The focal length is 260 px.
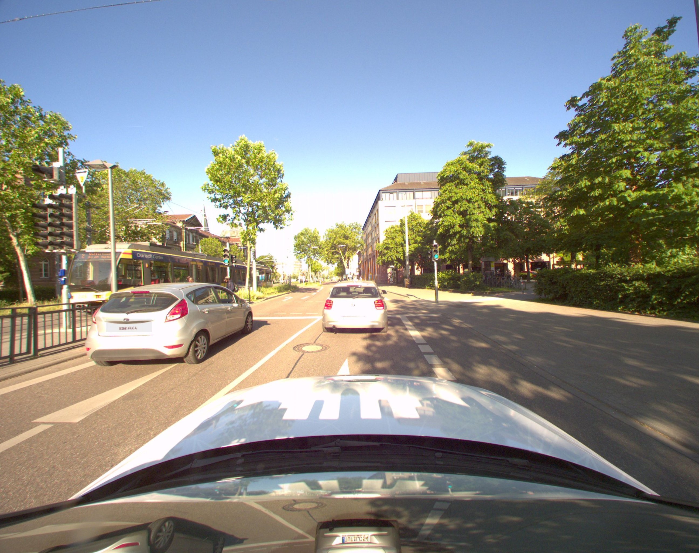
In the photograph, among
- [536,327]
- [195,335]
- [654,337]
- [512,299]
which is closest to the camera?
[195,335]

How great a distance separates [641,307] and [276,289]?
29090mm

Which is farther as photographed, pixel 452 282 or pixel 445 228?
pixel 452 282

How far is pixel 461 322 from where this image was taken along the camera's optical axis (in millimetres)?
8523

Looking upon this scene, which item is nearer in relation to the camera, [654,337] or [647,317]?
[654,337]

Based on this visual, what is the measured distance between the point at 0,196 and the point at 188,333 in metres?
18.3

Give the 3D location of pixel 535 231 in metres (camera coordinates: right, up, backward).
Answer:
(19.96, 4.78, -28.90)

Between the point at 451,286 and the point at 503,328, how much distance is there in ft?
52.3

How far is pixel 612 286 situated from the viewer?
9273mm

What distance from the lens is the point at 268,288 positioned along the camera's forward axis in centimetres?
3215

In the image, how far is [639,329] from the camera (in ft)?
20.4

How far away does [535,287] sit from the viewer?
1278 centimetres

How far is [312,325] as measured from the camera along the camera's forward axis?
26.9ft

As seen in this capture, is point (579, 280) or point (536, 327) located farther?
point (579, 280)

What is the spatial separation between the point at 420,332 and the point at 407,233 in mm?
30075

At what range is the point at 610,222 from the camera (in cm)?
1122

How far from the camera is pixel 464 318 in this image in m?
9.08

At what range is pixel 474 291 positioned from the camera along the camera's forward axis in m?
18.2

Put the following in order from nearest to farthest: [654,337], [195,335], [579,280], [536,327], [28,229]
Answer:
1. [195,335]
2. [654,337]
3. [536,327]
4. [579,280]
5. [28,229]

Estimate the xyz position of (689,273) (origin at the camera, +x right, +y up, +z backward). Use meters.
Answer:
(9.78, 0.04, -7.64)

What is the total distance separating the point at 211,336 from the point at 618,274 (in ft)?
41.9

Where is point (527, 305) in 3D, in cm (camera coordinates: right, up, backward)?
(749, -132, -1133)

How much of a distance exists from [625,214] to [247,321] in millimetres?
13158
